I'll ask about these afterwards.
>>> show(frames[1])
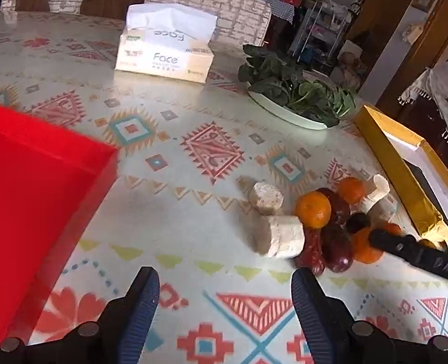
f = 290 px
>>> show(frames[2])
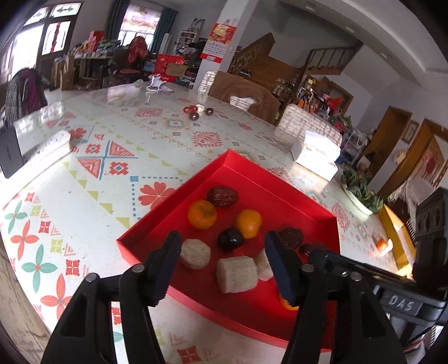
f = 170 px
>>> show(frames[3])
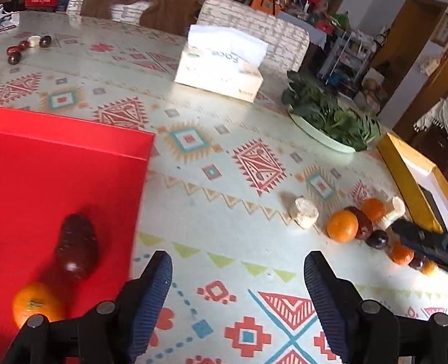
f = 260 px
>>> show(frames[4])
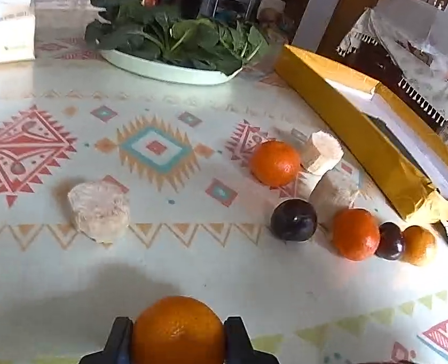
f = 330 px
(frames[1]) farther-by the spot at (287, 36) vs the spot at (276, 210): 343.7 centimeters
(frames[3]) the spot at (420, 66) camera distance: 207.1 centimeters
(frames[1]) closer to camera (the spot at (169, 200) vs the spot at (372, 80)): the spot at (169, 200)
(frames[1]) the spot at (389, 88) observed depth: 245.3 centimeters
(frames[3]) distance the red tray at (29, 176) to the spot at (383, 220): 44.7 centimeters
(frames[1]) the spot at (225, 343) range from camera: 16.7 centimeters
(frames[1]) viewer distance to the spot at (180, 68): 39.0 centimeters
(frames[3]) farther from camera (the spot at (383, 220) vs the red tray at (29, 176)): the spot at (383, 220)
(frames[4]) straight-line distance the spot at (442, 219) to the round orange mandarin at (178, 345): 31.4 centimeters
